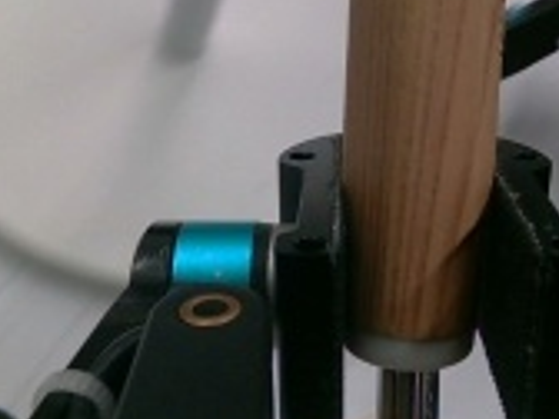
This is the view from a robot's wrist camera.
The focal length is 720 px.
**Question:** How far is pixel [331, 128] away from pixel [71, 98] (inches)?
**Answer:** 4.0

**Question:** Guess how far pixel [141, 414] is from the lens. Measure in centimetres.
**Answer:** 5.7

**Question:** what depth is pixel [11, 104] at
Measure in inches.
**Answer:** 10.2

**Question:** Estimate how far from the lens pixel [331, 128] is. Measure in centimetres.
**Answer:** 29.9

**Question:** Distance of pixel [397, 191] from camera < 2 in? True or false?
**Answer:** False.

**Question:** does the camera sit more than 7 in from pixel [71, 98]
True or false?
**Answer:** True.

